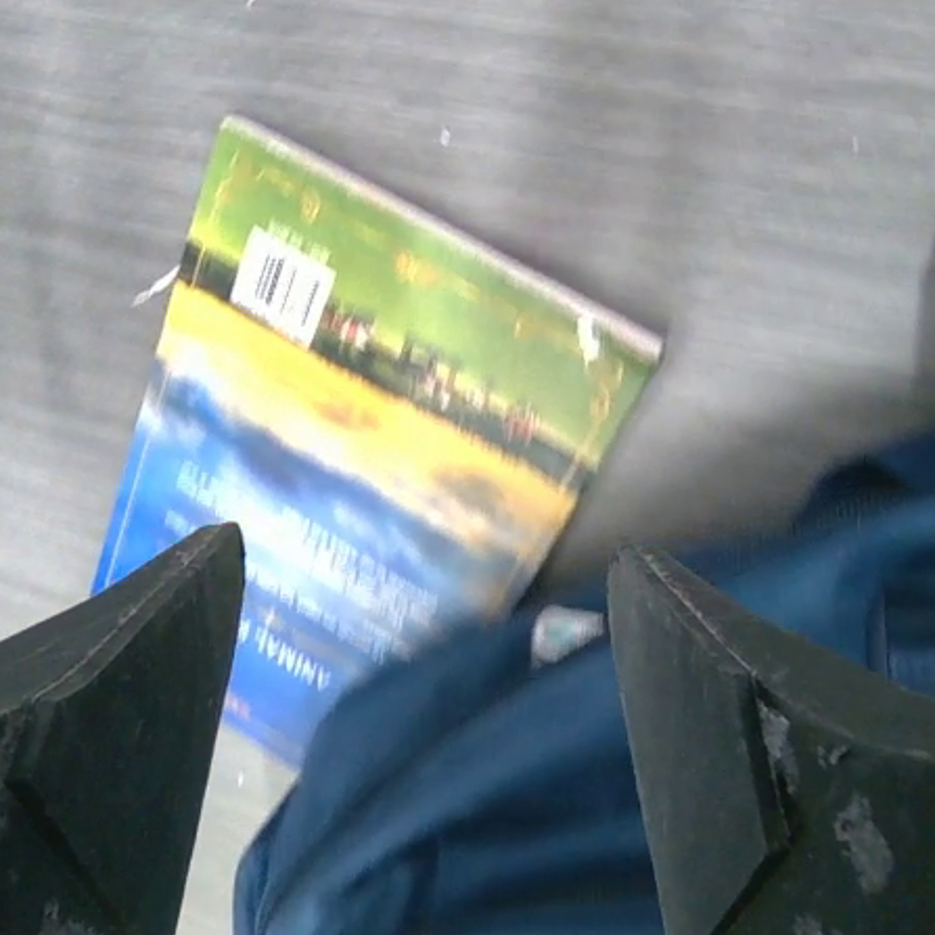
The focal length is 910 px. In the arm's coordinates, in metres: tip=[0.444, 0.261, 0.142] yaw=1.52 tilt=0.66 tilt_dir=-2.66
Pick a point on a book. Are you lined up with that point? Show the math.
Book: pixel (383, 423)
Going straight down, the gripper lands at: (581, 382)
Gap right in the image ≈ -0.060 m
Gap up in the image ≈ -0.018 m
Image right, in the arm's axes = (cos(yaw), sin(yaw)) = (cos(1.52), sin(1.52)) = (0.051, 0.999)
Image up, in the arm's axes = (-sin(yaw), cos(yaw)) = (-0.999, 0.051)
Move = gap right × image right + gap up × image up = -0.060 × (0.051, 0.999) + (-0.018) × (-0.999, 0.051) = (0.015, -0.061) m
New position = tip + move = (0.444, 0.261) + (0.015, -0.061) = (0.459, 0.200) m
Distance to move = √(0.015² + (-0.061)²) = 0.063 m
Lined up (within 0.02 m)? 0.063 ≥ 0.02, so no
